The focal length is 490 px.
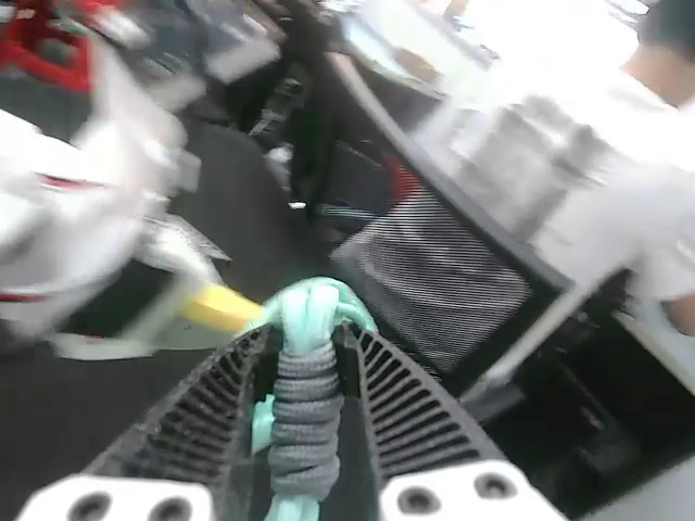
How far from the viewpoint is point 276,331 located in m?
0.118

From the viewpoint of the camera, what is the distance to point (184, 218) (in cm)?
55.3

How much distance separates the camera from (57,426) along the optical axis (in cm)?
31.4

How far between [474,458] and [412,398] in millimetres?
16

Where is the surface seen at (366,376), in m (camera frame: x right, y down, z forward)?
(0.006, 0.025, 0.101)

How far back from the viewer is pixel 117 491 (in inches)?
2.67

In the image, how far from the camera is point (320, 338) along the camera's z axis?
115 millimetres

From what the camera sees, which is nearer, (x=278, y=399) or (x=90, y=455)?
(x=278, y=399)

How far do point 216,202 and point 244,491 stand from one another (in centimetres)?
55.0

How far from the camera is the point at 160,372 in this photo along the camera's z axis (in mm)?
380

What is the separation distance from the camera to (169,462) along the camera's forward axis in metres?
0.077

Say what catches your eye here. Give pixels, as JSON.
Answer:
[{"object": "grey zip cord", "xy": [306, 407]}]

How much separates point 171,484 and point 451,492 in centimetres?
4.0

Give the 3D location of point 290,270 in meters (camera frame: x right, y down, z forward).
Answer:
(-0.059, 0.020, 0.588)

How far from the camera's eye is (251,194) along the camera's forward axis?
2.180ft

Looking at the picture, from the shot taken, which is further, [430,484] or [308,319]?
[308,319]

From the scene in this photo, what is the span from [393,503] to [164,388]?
1.111ft

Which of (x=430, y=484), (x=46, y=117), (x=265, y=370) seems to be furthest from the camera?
(x=46, y=117)
